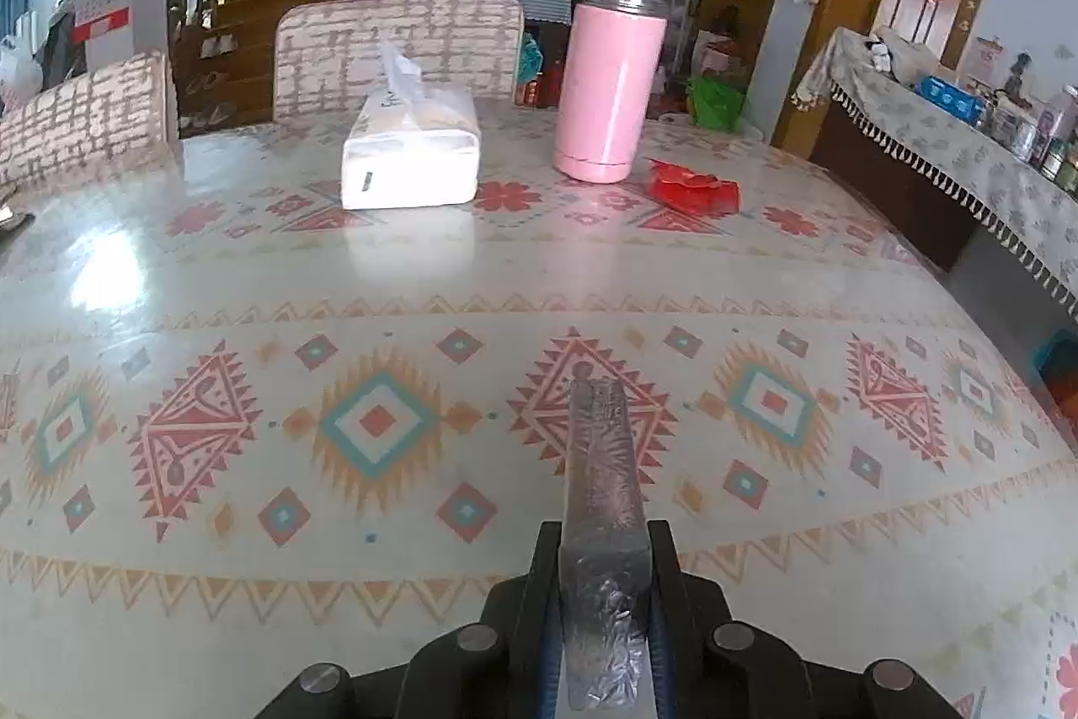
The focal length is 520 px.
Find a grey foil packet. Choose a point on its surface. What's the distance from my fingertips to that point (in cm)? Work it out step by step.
Where the fingertips would meet: pixel (605, 538), depth ≈ 13.1 cm
Grey foil packet: pixel (600, 465), depth ≈ 12.5 cm
Ahead = object depth − fingertip depth = 12.5 − 13.1 = -0.6 cm
Right of the fingertips ≈ -0.1 cm
Down from the fingertips ≈ -2.0 cm
Distance = √(ahead² + right² + down²) = √((-0.6)² + (-0.1)² + (-2.0)²) = 2.1 cm
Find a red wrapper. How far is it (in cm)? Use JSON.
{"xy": [693, 187], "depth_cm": 38.0}
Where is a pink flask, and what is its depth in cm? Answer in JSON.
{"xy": [609, 87], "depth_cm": 33.0}
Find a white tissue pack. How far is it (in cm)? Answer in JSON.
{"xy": [410, 158], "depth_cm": 29.4}
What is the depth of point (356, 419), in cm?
20.0
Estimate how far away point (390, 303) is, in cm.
25.3
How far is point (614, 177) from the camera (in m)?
0.39
